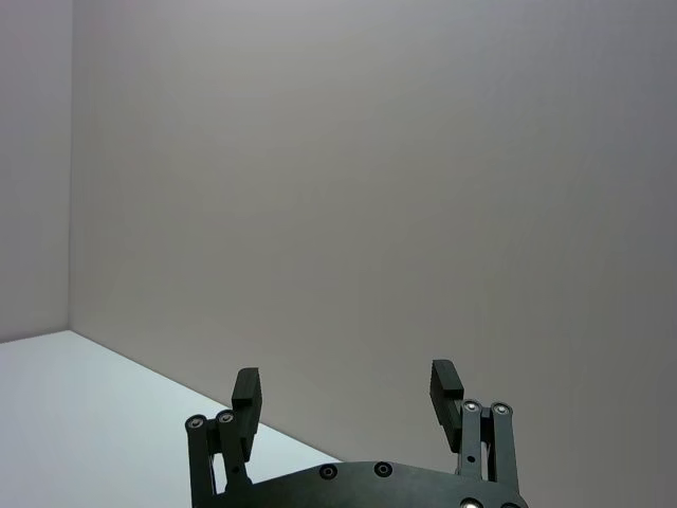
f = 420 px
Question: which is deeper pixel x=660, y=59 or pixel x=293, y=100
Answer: pixel x=293, y=100

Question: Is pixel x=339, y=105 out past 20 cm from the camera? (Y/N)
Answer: Y

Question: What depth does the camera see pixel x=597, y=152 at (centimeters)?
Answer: 34.7 cm

